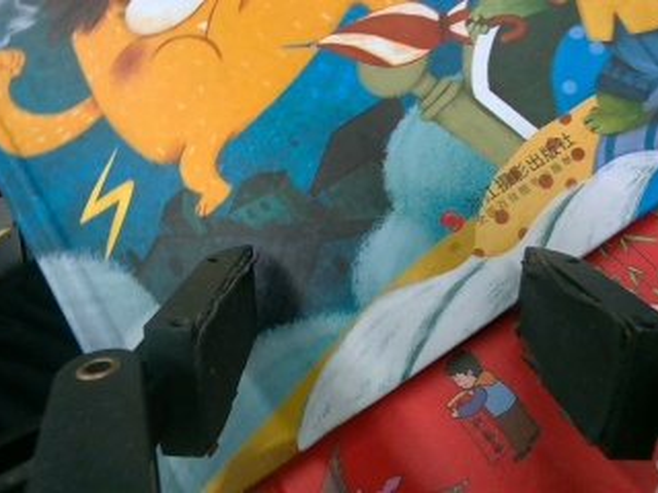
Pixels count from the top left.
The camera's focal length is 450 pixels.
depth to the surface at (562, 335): 3.0 inches
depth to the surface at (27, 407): 9.0 inches
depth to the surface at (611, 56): 5.1 inches
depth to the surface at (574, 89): 5.1 inches
